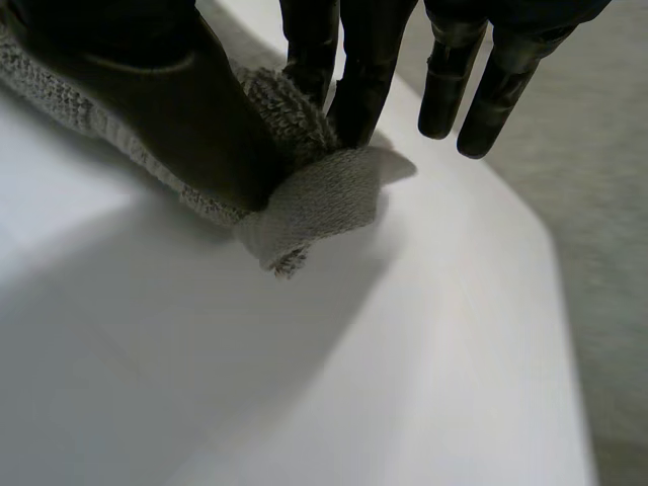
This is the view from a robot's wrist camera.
1. distance from camera to point column 468, row 354? Give it in millimeters.
Its depth is about 233 millimeters.
2. Range to point column 596, row 387? Give it in millimeters.
Roughly 628 millimeters.
3. Say how much deeper point column 470, row 191 sits than point column 464, row 336. Give it in millimeters.
190 millimeters more distance.
4. Pick the nearer of point column 522, row 175 and point column 359, row 356.
It looks like point column 359, row 356 is nearer.
5. What is the distance between the camera and point column 587, row 356? Give it in millimeters.
614 millimeters.
